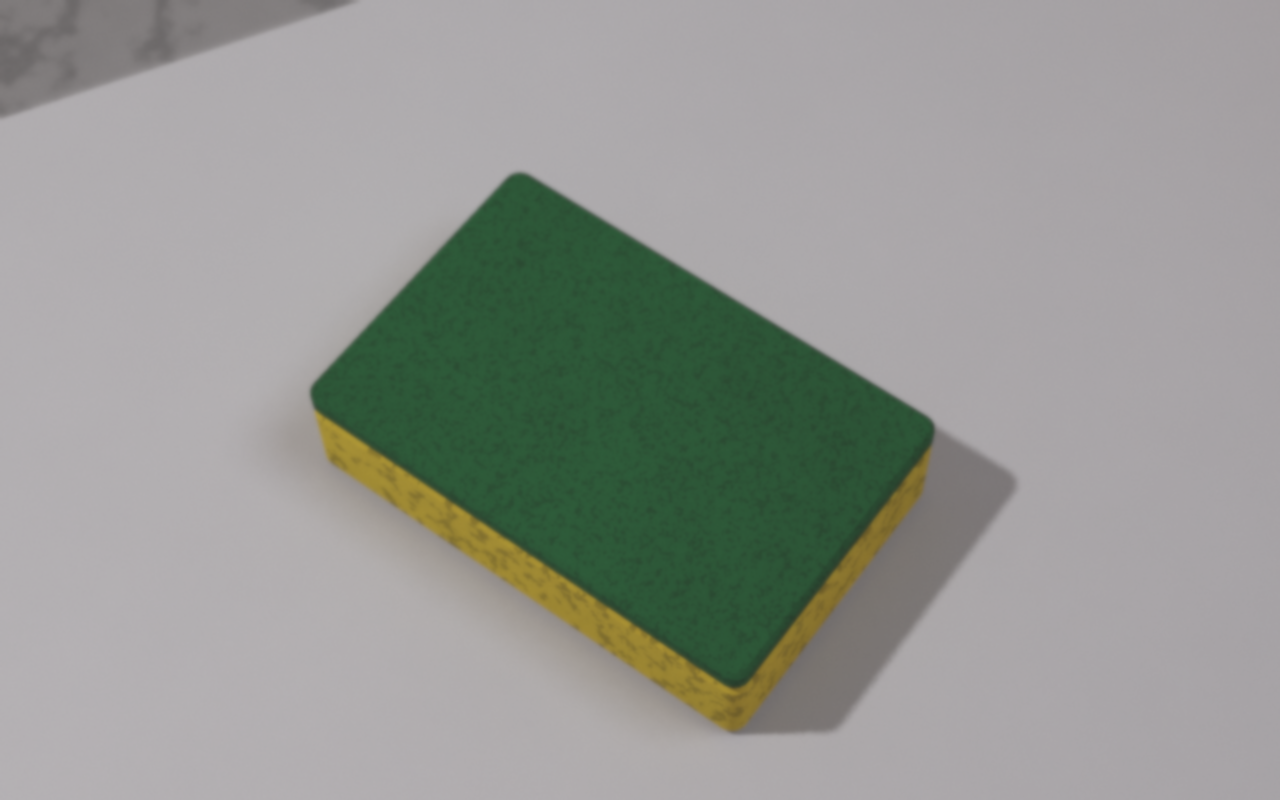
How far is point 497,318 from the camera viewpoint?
1.586 feet

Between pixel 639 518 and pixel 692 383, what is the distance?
33mm

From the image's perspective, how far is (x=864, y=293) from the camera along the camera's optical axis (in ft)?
1.706

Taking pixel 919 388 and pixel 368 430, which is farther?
pixel 919 388

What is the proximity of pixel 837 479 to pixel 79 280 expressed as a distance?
0.606ft

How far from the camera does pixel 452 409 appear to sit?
0.472 meters

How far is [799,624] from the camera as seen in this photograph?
45.7 centimetres

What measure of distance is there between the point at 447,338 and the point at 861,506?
3.71 inches

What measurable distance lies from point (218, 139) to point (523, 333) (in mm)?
110

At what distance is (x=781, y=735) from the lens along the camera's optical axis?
46.6 cm

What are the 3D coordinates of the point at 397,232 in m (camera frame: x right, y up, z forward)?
(-0.056, 0.039, 0.530)

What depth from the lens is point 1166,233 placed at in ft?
1.730

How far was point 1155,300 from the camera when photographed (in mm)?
518

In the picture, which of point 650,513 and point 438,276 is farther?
point 438,276

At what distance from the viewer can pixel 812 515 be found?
0.459 metres

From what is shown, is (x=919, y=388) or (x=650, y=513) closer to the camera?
(x=650, y=513)

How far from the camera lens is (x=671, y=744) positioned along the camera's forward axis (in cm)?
46.5

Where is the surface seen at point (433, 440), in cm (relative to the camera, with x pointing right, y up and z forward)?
(-4.2, -0.8, 46.8)

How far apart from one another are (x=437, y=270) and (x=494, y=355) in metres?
0.025

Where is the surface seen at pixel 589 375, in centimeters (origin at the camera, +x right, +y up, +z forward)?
(-1.1, 0.5, 47.6)

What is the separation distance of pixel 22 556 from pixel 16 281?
71 millimetres
